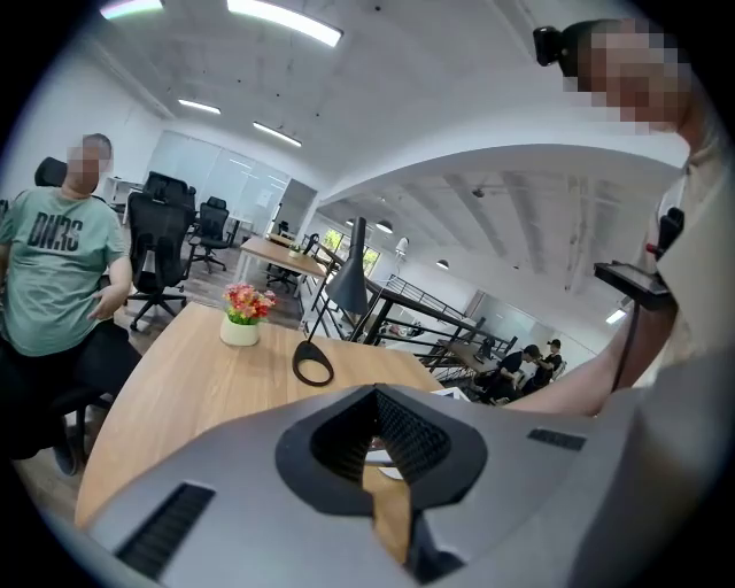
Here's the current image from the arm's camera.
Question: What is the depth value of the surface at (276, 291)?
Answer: The surface at (276, 291) sits about 271.9 cm away.

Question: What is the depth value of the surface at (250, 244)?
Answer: The surface at (250, 244) sits about 173.8 cm away.

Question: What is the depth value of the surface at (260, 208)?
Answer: The surface at (260, 208) sits about 396.6 cm away.

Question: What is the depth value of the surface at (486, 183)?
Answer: The surface at (486, 183) sits about 235.6 cm away.

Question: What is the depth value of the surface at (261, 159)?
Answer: The surface at (261, 159) sits about 338.6 cm away.

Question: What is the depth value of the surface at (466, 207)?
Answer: The surface at (466, 207) sits about 332.6 cm away.

